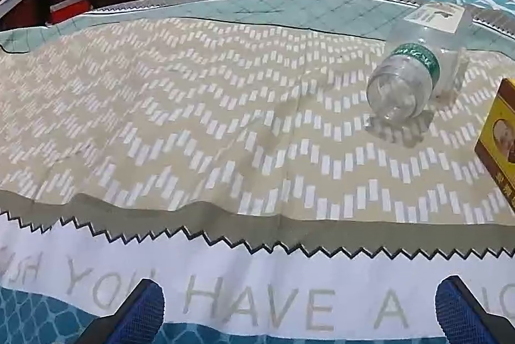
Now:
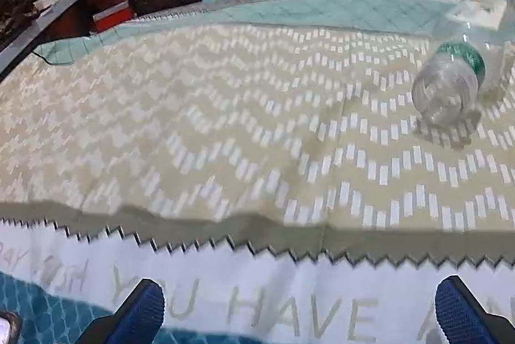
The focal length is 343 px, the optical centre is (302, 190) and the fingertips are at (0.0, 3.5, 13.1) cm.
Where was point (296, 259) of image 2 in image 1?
[252, 250]
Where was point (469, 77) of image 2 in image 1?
[424, 79]
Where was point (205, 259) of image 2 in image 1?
[161, 249]
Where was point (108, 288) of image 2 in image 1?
[63, 279]
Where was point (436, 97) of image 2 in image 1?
[391, 97]
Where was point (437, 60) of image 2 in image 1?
[393, 61]
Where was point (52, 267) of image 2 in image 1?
[5, 259]
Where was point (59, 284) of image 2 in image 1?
[12, 276]
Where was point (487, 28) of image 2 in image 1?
[444, 33]
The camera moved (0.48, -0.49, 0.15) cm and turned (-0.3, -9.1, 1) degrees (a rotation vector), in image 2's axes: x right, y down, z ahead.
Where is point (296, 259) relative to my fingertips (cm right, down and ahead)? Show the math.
Match in image 1: (252, 250)
Lens distortion: too large to triangulate
Estimated depth ≈ 15.8 cm
Right of the camera = (x - centre x) × depth / focal length = (296 - 302) × 15.8 / 343 = -0.3 cm
Down from the camera = (y - centre y) × depth / focal length = (259 - 190) × 15.8 / 343 = 3.2 cm
From the fingertips = (right, down, depth) - fingertips = (-0.3, 3.2, 15.8) - (0.0, 3.5, 13.1) = (-0.3, -0.3, 2.7) cm
Between the fingers? no
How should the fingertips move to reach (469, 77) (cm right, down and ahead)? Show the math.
Match in image 1: (424, 79)
Lens distortion: too large to triangulate
Estimated depth ≈ 19.2 cm
Right of the camera ≈ 10.7 cm
Down from the camera ≈ -7.2 cm
From the fingertips = (right, down, depth) - fingertips = (10.7, -7.2, 19.2) - (0.0, 3.5, 13.1) = (10.7, -10.7, 6.1) cm
Between the fingers? no
